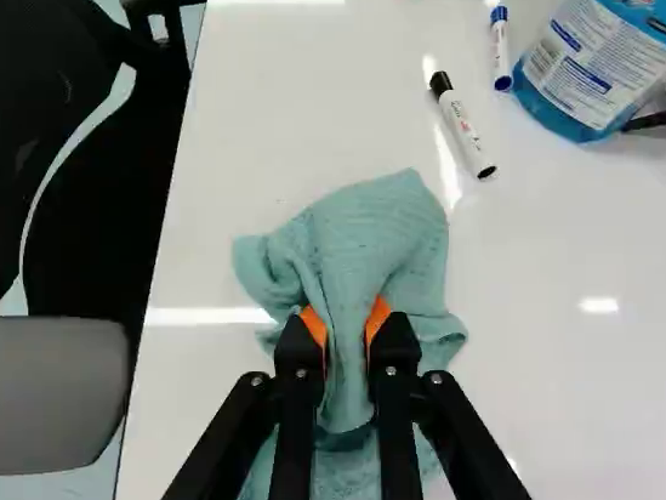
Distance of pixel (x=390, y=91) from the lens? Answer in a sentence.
It's about 29.3 cm away.
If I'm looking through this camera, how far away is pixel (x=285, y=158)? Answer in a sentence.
The camera is 26.3 cm from pixel (x=285, y=158).
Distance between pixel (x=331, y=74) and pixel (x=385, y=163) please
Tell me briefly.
Close to 12.2 cm.
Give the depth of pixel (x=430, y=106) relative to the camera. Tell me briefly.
Approximately 28.6 cm.
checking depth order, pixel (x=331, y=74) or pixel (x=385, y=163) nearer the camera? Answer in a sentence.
Pixel (x=385, y=163) is nearer the lens.
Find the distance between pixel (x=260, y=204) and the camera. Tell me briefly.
About 24.5 cm from the camera.
